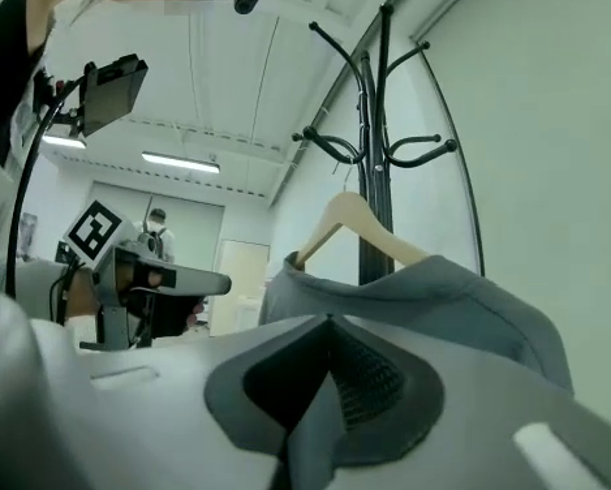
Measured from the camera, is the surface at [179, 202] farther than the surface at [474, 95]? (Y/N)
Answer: Y
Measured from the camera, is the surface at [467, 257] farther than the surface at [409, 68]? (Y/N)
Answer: N
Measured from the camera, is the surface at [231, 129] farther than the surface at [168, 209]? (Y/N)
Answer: N
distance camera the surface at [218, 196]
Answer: 4.54 m
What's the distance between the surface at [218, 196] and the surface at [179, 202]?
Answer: 0.96 m
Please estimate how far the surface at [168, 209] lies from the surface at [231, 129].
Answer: 2.95 m
